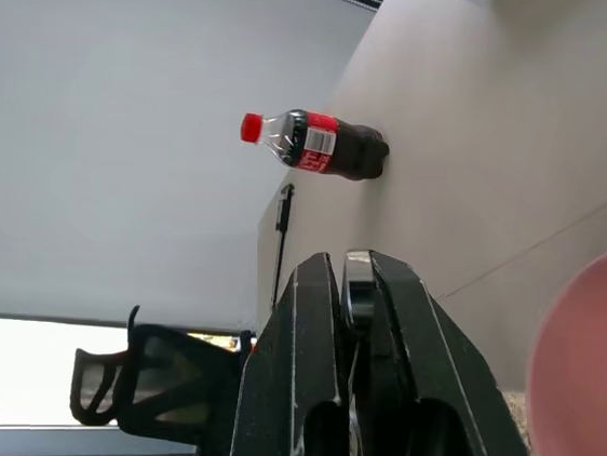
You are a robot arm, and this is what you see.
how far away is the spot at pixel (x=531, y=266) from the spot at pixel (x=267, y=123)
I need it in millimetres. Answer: 287 millimetres.
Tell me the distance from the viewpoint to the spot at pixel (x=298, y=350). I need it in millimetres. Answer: 62 millimetres.
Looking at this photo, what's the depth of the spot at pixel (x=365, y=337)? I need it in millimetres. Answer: 67 millimetres.
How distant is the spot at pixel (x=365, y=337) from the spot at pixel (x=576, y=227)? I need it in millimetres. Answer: 220 millimetres.
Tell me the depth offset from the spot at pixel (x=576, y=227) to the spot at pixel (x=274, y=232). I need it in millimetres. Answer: 588 millimetres.
